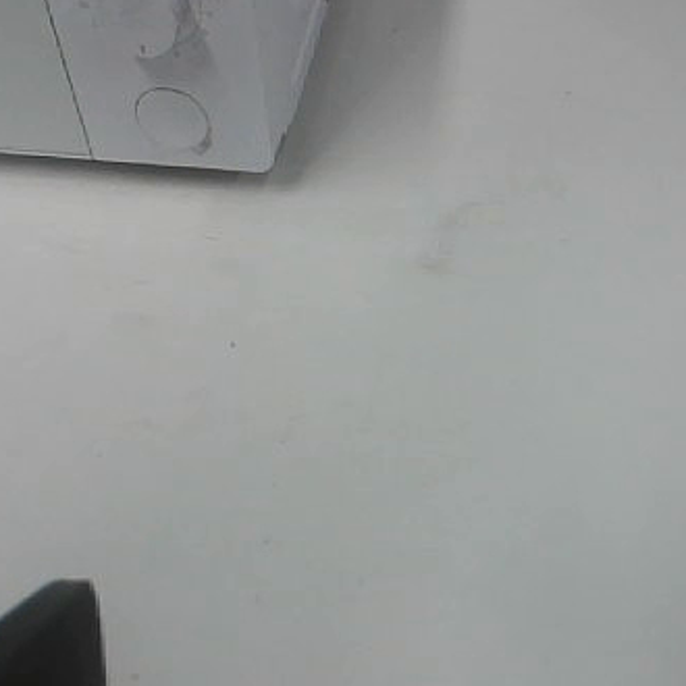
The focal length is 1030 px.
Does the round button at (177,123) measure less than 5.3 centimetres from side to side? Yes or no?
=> yes
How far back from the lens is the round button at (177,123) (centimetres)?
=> 50.1 centimetres from the camera.
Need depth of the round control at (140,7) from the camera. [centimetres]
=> The camera is 43.7 centimetres from the round control at (140,7).
